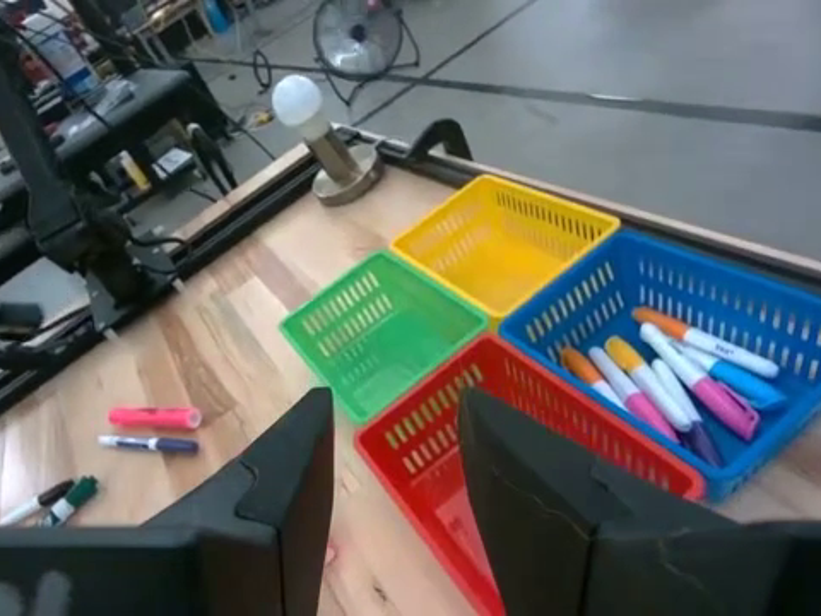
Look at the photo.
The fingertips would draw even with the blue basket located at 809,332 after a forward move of 16.9 cm.
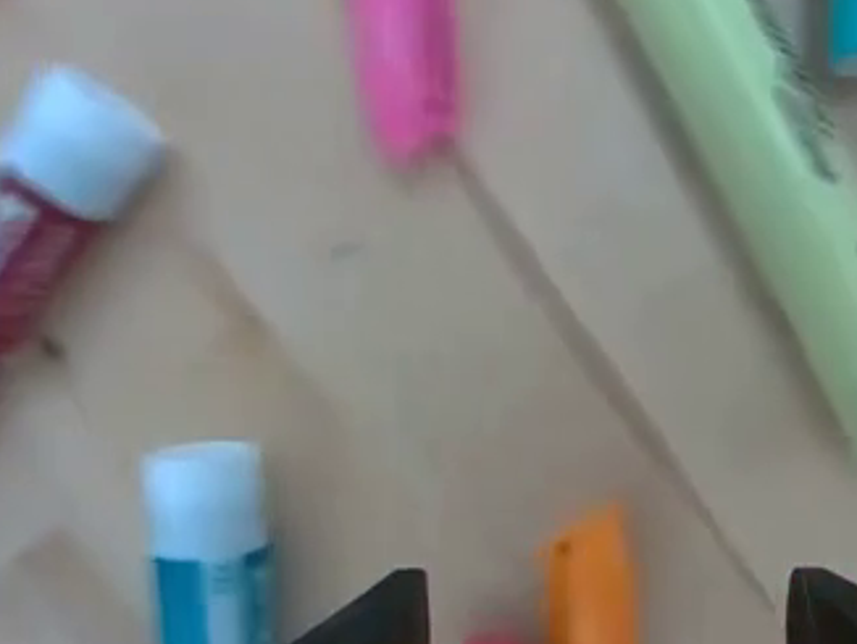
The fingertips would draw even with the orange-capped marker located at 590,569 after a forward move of 2.5 cm.
